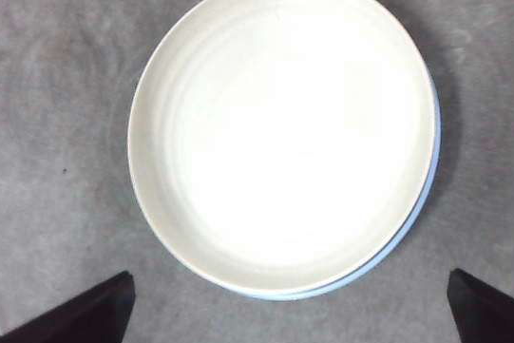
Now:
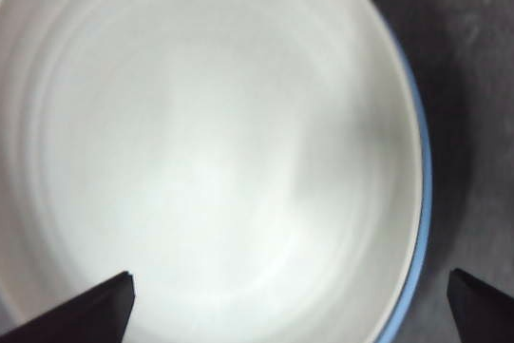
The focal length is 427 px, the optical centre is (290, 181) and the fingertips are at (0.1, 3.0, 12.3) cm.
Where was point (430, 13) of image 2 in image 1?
[436, 47]
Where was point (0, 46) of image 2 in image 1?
[165, 55]
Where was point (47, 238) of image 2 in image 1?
[171, 182]
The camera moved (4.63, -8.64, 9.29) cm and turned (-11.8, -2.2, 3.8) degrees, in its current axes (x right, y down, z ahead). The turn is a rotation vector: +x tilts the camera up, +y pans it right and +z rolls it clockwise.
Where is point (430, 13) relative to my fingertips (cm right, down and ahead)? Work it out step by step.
In image 1: (436, 47)
Lens distortion: small
With the camera's turn undone = (436, 47) rotated by (11.8, 2.2, -3.8) degrees = (456, -72)
Shift in y = -72 − 13 = -85 px
Pixels from centre = -72 − 181 = -253 px
Depth = (focal length × move down − pixels from centre × move ahead) ÷ shift = (427 × (-8.64) − (-253) × 9.29) ÷ (-85) = (-3689.28 − (-2350.37)) ÷ (-85) = -1338.91 ÷ (-85) = 15.8 cm
Right of the camera = (x − centre x) × depth ÷ focal length = (430 − 290) × 15.8 ÷ 427 = 5.2 cm
Down from the camera = (y − centre y) × depth ÷ focal length = (13 − 181) × 15.8 ÷ 427 = -6.2 cm
From the fingertips = (right, down, depth) − fingertips = (5.2, -6.2, 15.8) − (0.1, 3.0, 12.3) = (5.1, -9.2, 3.5) cm
If I closed now, would that point be between the fingertips? no
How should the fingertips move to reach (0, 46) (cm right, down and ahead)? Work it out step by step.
In image 1: (165, 55)
Lens distortion: small
With the camera's turn undone = (165, 55) rotated by (11.8, 2.2, -3.8) degrees = (161, -37)
Shift in x = 161 − 0 = 161 px
Pixels from centre = 161 − 290 = -129 px
Depth = (focal length × move right − pixels from centre × move ahead) ÷ shift = (427 × 4.63 − (-129) × 9.29) ÷ 161 = (1977.01 − (-1198.41)) ÷ 161 = 3175.42 ÷ 161 = 19.7 cm
Right of the camera = (x − centre x) × depth ÷ focal length = (0 − 290) × 19.7 ÷ 427 = -13.4 cm
Down from the camera = (y − centre y) × depth ÷ focal length = (46 − 181) × 19.7 ÷ 427 = -6.2 cm
From the fingertips = (right, down, depth) − fingertips = (-13.4, -6.2, 19.7) − (0.1, 3.0, 12.3) = (-13.5, -9.2, 7.4) cm
If I closed now, would that point be between the fingertips? no
